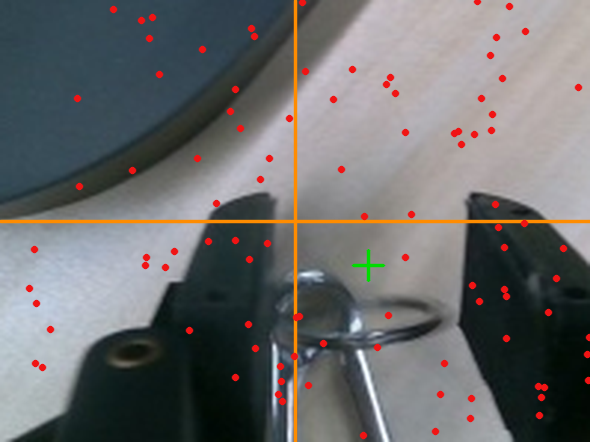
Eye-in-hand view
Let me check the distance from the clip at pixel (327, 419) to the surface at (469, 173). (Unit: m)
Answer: 0.059
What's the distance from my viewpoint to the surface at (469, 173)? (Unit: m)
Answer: 0.135
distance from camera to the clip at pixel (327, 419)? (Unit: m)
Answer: 0.131
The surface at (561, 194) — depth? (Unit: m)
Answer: 0.136
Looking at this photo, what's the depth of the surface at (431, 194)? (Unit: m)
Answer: 0.134
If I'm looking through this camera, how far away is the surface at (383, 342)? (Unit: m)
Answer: 0.132
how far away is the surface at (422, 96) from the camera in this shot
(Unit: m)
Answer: 0.134
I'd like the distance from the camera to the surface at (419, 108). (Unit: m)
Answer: 0.134
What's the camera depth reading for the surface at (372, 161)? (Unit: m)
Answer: 0.133
